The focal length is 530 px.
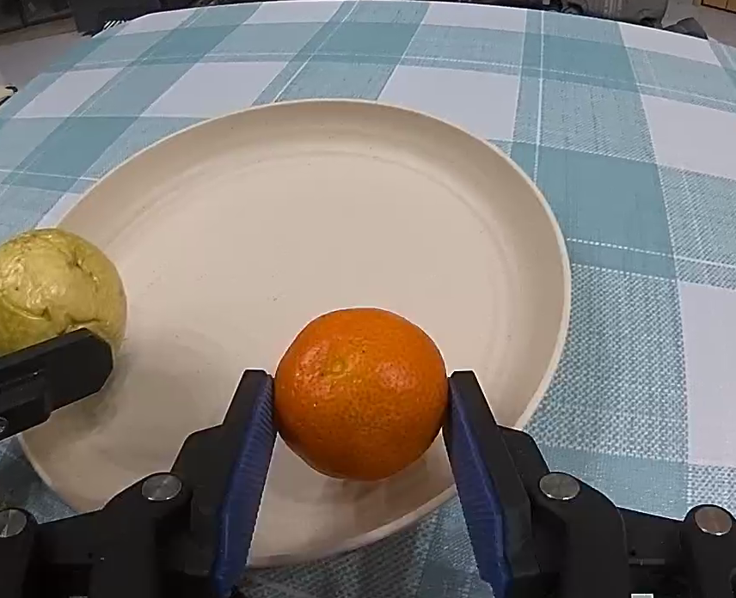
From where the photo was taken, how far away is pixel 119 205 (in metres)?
0.210

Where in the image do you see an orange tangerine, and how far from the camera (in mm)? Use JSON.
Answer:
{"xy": [358, 390], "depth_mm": 106}

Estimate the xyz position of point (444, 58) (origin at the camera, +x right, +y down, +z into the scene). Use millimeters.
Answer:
(49, -149, 304)

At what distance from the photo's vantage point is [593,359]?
6.36 inches

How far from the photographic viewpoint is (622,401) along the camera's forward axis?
0.150 metres

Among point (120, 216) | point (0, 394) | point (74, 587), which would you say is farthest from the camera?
point (120, 216)

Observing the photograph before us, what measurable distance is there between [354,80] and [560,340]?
0.221 metres

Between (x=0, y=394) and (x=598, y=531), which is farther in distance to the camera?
(x=0, y=394)

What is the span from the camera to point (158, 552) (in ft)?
0.218

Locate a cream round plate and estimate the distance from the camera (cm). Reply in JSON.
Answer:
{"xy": [299, 215], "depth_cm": 21.1}

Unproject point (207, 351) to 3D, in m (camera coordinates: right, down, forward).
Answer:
(-0.055, 0.019, 0.174)

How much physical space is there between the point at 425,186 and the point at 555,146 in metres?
0.077

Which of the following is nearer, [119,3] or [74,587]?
[74,587]

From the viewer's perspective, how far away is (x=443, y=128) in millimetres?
205

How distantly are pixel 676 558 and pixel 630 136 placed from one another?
22.6 cm

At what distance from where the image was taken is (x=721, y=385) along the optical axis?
0.483 feet

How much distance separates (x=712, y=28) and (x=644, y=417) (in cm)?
185.7

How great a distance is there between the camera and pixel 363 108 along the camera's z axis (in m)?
0.221

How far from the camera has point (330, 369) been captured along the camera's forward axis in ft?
0.357
